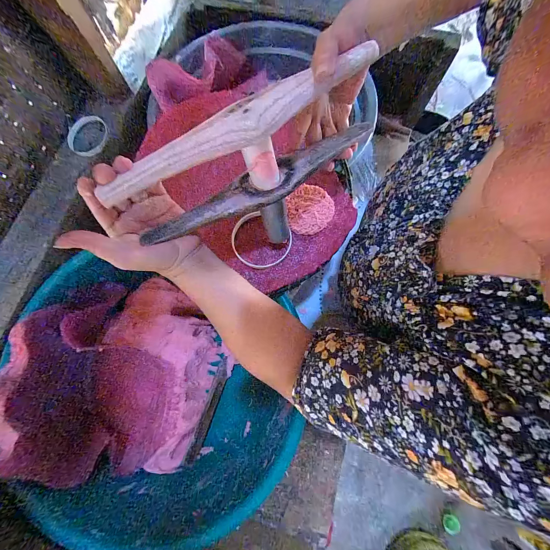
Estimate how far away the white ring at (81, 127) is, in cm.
53.0
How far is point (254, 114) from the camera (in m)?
0.23
